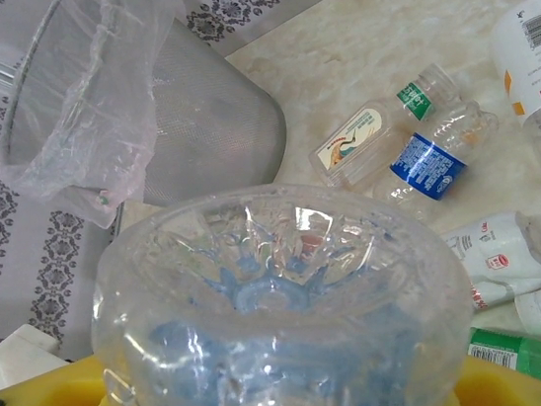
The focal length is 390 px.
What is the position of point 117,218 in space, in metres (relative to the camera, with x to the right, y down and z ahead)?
(-0.327, 0.034, 0.828)

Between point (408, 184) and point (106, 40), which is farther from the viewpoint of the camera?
point (408, 184)

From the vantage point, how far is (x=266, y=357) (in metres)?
0.057

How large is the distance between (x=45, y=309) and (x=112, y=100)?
1.957 ft

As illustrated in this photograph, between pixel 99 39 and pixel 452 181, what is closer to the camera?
pixel 99 39

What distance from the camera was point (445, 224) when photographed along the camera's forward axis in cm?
38.1

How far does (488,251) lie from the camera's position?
30.1 centimetres

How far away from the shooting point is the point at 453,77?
41.7 cm

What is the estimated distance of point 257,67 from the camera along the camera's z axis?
64.1 centimetres

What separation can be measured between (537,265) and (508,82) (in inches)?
6.09

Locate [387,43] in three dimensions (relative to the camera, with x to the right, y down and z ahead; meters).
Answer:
(0.145, -0.197, 0.485)

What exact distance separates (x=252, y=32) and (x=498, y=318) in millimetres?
546

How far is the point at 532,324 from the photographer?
0.282 metres

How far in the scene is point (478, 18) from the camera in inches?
16.43

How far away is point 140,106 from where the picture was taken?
355 millimetres

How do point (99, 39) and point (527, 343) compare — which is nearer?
point (527, 343)

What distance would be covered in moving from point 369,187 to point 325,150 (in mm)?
68
